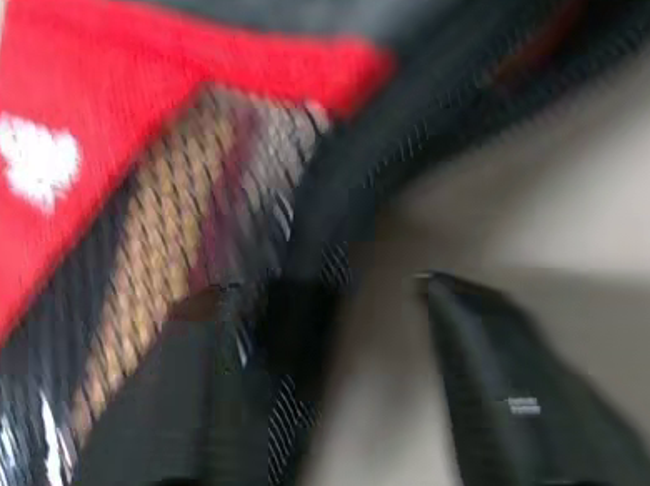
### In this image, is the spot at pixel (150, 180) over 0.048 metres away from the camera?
yes

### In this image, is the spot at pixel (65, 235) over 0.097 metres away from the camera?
yes

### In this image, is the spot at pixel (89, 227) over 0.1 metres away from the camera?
yes

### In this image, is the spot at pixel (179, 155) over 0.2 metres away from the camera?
no

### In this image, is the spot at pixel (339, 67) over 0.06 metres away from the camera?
yes

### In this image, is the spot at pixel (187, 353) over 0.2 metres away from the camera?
no

